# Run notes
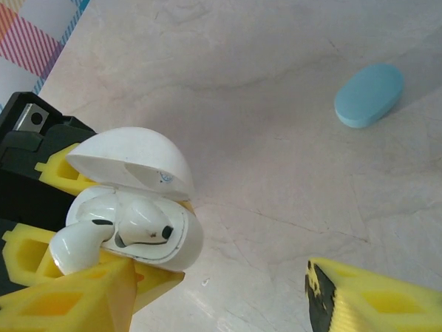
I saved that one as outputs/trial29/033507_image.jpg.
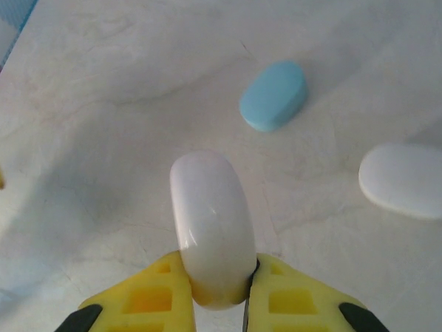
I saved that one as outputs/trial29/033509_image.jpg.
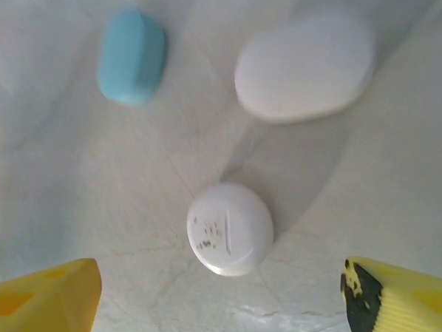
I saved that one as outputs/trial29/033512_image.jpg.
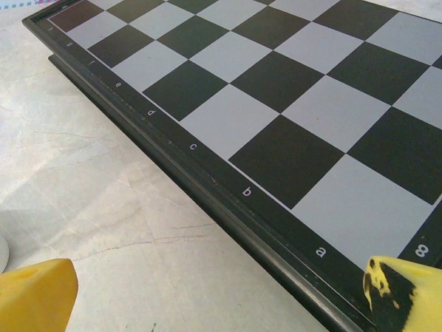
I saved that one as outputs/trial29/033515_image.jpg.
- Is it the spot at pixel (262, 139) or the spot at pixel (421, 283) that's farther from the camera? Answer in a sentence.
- Of the pair the spot at pixel (262, 139) and the spot at pixel (421, 283), the one farther out is the spot at pixel (262, 139).
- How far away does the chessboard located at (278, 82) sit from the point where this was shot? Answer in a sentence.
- The distance from the camera to the chessboard located at (278, 82) is 17.1 cm.
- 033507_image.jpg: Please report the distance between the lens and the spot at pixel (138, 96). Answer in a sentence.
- The spot at pixel (138, 96) sits 42.7 cm from the camera.
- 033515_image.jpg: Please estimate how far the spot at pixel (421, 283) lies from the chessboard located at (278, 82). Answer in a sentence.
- Going straight from the spot at pixel (421, 283) to the chessboard located at (278, 82) covers 12.7 cm.
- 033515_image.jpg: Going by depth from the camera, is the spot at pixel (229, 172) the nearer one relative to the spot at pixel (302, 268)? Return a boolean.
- False
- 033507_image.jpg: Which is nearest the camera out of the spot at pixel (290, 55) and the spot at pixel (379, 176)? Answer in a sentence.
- Depth-wise, of the spot at pixel (290, 55) and the spot at pixel (379, 176), the nearer is the spot at pixel (379, 176).
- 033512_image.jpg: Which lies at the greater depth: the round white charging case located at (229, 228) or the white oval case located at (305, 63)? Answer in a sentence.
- For the round white charging case located at (229, 228) versus the white oval case located at (305, 63), the deeper object is the round white charging case.
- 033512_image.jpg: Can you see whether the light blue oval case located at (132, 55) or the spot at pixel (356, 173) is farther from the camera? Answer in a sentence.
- Ranking the light blue oval case located at (132, 55) and the spot at pixel (356, 173) by depth, the farther comes out as the light blue oval case located at (132, 55).
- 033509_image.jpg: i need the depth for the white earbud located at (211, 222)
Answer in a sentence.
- The distance from the camera to the white earbud located at (211, 222) comes out to 7.3 cm.
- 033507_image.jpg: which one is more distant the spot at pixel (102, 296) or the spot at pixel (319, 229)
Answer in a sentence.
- Of the spot at pixel (102, 296) and the spot at pixel (319, 229), the one farther from the camera is the spot at pixel (319, 229).
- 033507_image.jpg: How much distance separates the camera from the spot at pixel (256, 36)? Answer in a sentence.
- The spot at pixel (256, 36) lies at roughly 35.5 cm from the camera.
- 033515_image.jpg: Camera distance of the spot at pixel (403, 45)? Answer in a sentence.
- The camera is separated from the spot at pixel (403, 45) by 17.4 cm.
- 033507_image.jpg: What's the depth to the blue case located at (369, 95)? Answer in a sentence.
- The estimated depth of the blue case located at (369, 95) from the camera is 25.0 cm.
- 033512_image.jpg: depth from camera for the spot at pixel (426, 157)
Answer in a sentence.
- The spot at pixel (426, 157) lies at roughly 12.0 cm from the camera.
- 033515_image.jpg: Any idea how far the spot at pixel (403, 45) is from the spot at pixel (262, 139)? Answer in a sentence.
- The 3D distance between the spot at pixel (403, 45) and the spot at pixel (262, 139) comes to 10.8 cm.
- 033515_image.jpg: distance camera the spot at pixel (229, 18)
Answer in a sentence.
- Relative to the camera, the spot at pixel (229, 18) sits at a depth of 21.7 cm.
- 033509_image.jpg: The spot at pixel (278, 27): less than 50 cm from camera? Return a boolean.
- True
